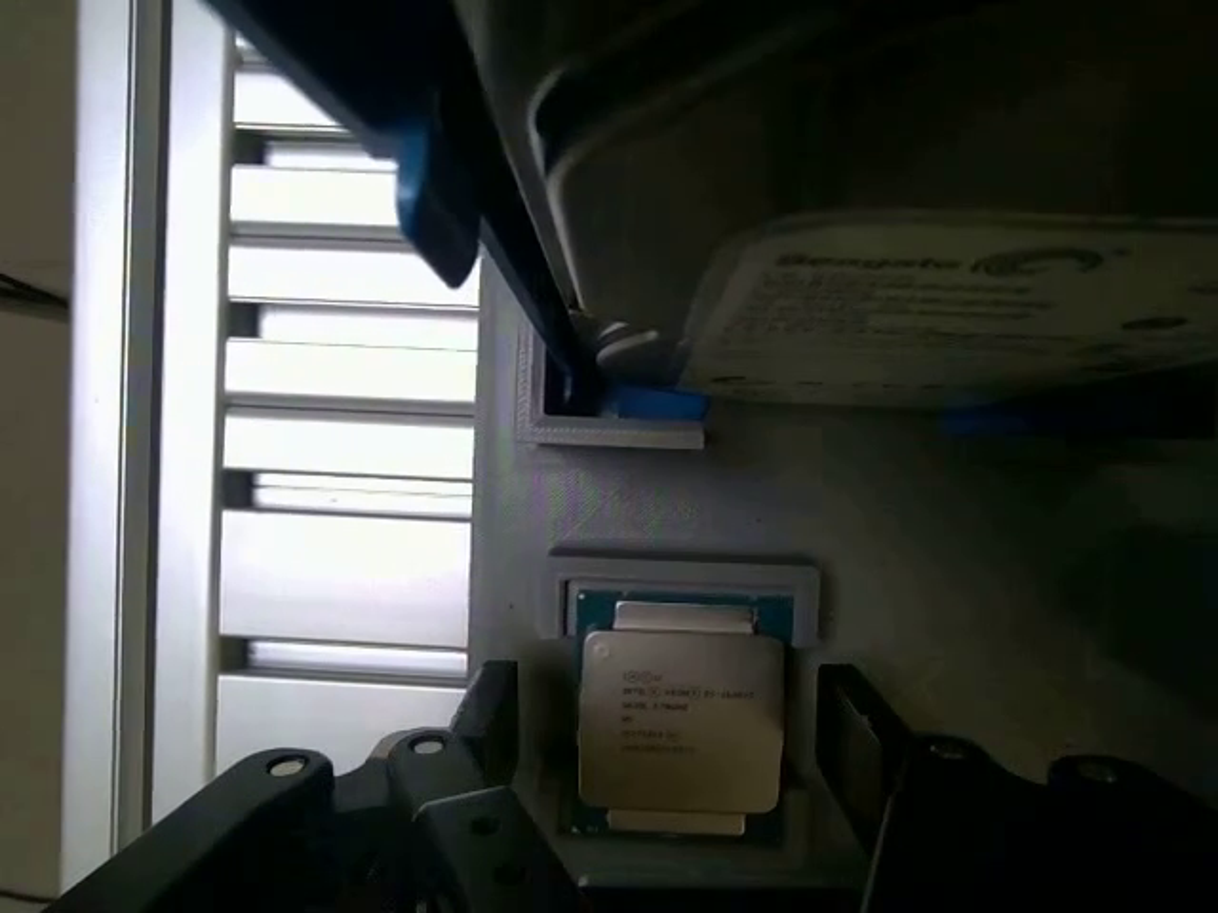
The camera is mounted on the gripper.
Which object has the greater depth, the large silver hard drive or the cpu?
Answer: The cpu
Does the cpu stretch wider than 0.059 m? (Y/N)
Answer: N
